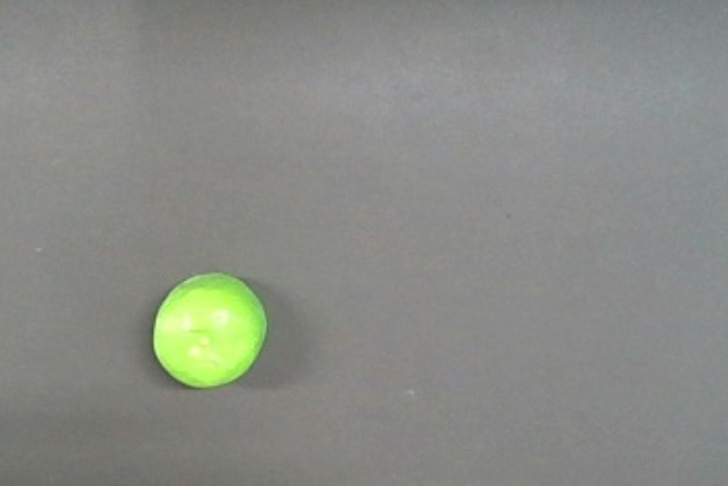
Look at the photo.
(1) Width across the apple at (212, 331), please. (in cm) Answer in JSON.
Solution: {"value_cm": 7.7}
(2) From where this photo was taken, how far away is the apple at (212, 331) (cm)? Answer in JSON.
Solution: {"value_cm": 51.5}
